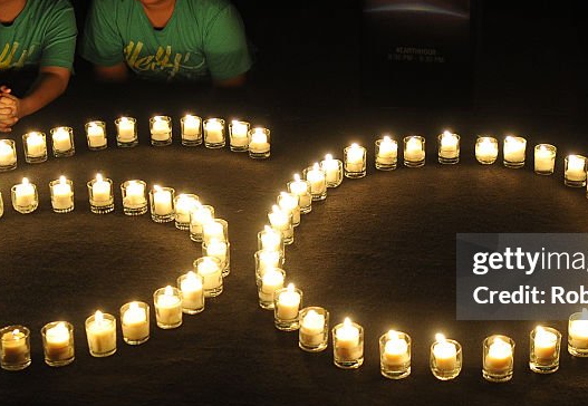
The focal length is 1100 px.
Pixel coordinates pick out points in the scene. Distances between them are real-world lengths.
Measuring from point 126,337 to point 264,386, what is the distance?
61 centimetres

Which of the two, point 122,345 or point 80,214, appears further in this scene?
point 80,214

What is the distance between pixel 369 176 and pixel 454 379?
6.19ft

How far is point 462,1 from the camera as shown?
657cm

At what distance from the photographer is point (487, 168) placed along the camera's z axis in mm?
5786

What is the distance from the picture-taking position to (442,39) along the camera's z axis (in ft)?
22.1

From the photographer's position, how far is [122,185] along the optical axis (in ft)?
18.2

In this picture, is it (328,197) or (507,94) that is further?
(507,94)

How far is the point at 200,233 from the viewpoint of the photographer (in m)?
5.00

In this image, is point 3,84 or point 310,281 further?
point 3,84

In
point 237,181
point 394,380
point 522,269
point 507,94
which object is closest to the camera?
point 394,380

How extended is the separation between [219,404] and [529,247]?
5.79 ft

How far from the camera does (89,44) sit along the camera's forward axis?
21.6 feet

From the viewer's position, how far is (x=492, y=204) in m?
5.37

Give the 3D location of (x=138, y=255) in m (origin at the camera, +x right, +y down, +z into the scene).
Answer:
(-0.69, 0.23, 4.95)

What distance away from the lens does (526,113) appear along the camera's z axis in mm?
6679

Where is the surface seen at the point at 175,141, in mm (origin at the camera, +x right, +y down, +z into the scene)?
(-662, -348, 6176)

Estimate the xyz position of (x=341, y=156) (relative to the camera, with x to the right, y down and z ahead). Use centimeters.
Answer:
(26, -25, 594)

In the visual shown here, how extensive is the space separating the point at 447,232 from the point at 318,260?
2.18 ft

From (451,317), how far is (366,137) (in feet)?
6.85

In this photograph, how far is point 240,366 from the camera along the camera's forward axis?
412 centimetres

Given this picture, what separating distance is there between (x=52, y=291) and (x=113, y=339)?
23.3 inches

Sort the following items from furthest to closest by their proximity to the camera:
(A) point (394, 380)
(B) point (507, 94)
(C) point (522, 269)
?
(B) point (507, 94) > (C) point (522, 269) > (A) point (394, 380)
